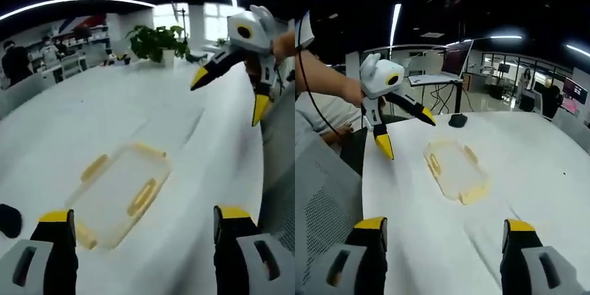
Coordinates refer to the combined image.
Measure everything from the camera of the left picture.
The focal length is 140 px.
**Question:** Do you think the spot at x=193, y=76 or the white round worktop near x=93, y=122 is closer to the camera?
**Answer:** the white round worktop near x=93, y=122

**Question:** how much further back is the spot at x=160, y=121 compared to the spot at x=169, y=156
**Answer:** about 8.1 cm

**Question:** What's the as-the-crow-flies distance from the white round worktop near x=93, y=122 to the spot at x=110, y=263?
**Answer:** about 33.6 cm

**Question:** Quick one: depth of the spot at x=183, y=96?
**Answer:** about 44.7 cm

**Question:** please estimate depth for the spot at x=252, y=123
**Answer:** about 16.7 cm

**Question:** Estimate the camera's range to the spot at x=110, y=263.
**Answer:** about 13.7 cm

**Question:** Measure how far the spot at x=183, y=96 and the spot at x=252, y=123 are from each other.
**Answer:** about 31.3 cm

